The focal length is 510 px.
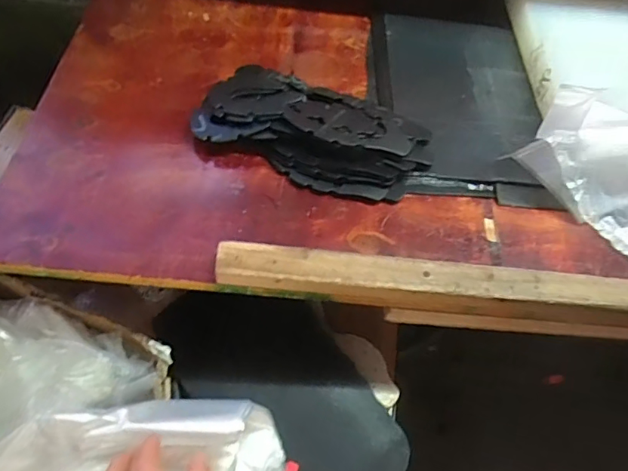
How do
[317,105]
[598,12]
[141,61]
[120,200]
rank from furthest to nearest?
[598,12]
[141,61]
[317,105]
[120,200]

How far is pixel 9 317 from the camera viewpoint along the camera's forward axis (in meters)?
0.524

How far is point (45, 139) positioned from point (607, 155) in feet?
1.918

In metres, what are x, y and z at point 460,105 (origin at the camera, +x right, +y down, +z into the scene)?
(0.179, -0.159, 0.626)

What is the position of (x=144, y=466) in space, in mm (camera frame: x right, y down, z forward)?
(-123, 167, 371)

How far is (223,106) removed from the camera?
0.546 metres

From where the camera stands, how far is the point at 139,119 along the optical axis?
578 mm

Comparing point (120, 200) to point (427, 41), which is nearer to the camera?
point (120, 200)

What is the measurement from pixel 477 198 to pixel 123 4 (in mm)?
530

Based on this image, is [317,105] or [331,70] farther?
[331,70]

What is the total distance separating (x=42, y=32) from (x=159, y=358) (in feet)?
1.934

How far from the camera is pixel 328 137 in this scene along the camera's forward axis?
52.6 cm

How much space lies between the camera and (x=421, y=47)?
2.215 ft

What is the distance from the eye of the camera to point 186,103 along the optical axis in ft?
1.952

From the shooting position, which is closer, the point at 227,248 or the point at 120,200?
the point at 227,248

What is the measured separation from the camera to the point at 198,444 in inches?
17.88

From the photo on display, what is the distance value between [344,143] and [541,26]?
1.379 ft

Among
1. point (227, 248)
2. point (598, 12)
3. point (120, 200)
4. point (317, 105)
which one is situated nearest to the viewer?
point (227, 248)

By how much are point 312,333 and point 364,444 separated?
0.132 metres

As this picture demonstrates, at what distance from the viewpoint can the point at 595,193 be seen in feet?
1.755

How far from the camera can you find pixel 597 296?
0.470m

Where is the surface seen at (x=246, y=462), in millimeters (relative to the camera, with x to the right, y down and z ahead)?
(-65, 219, 494)

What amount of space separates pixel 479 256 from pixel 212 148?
301 millimetres
